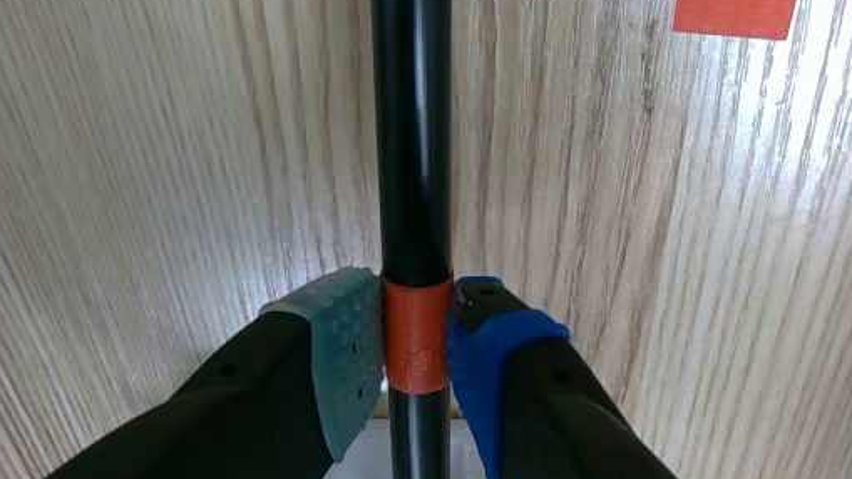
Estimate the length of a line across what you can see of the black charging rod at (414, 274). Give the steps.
True size ~ 1.1 cm
Edge pixels: (380, 274), (451, 274)
Size in pixels = 451 - 380 = 71 px
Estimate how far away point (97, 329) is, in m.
0.143
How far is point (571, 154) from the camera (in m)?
0.123
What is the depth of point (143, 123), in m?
0.118
